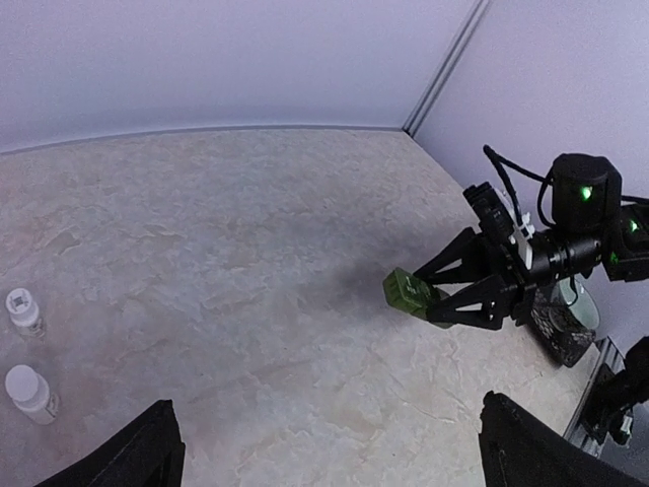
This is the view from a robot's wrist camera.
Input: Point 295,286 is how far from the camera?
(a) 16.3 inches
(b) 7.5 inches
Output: a
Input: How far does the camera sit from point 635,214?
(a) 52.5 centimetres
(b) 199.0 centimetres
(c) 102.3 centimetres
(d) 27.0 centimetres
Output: d
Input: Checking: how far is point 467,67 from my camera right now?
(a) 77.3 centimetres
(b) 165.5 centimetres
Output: a
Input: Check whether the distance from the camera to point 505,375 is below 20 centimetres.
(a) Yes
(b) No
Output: b
